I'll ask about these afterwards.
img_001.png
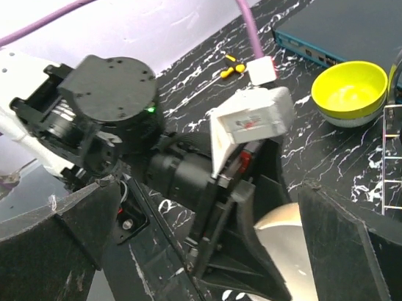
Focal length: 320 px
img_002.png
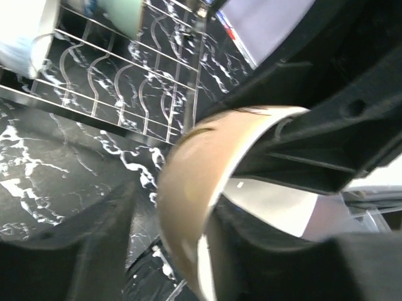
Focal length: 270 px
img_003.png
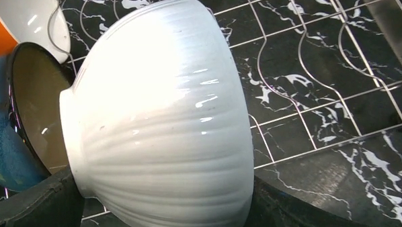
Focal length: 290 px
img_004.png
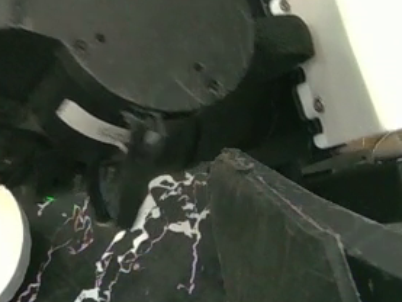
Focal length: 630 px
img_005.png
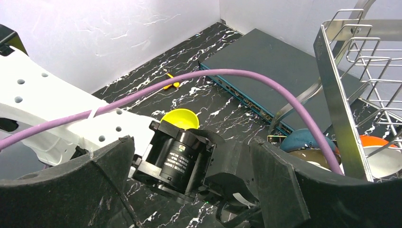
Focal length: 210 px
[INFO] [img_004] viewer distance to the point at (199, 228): 487 mm
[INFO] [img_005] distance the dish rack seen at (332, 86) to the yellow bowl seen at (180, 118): 453 mm
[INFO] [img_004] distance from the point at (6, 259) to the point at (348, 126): 292 mm
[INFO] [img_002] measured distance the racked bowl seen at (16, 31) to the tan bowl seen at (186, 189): 247 mm
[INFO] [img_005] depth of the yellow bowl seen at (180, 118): 618 mm
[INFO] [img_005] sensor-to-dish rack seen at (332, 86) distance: 213 mm
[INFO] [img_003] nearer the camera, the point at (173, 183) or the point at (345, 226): The point at (345, 226)
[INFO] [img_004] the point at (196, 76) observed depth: 160 mm
